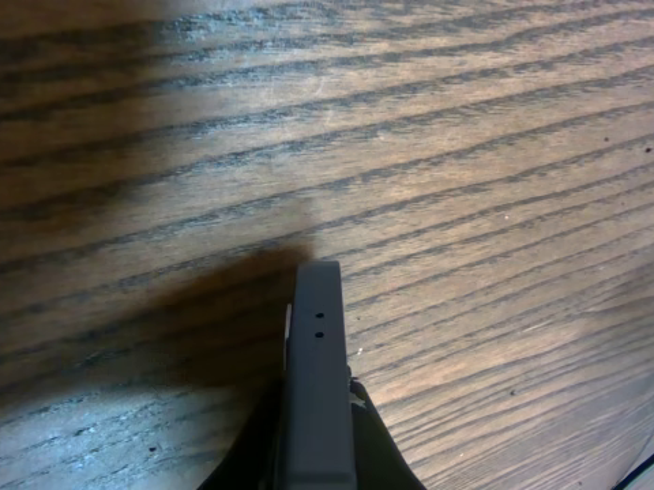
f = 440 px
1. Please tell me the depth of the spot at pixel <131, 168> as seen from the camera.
68 mm.
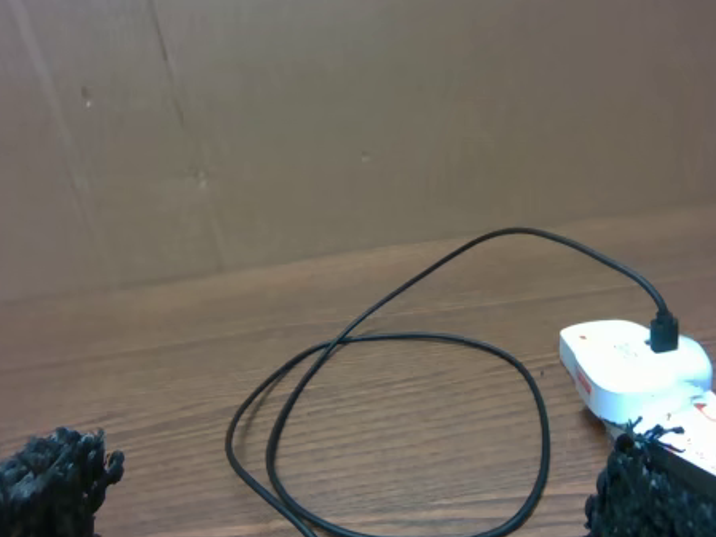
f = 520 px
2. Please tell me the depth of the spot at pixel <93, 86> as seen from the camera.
559 mm.
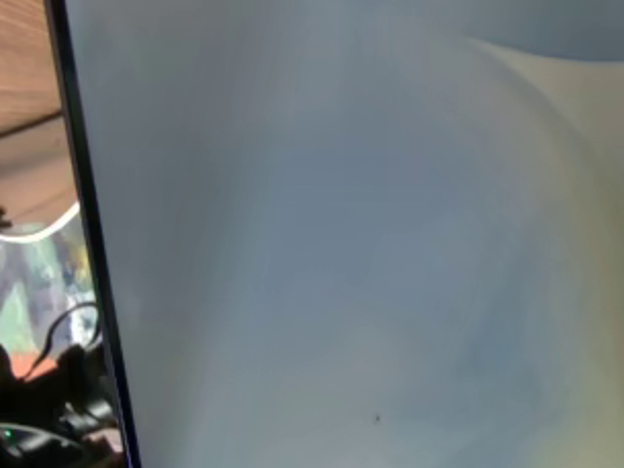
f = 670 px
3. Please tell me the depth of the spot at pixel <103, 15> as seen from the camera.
72 mm.
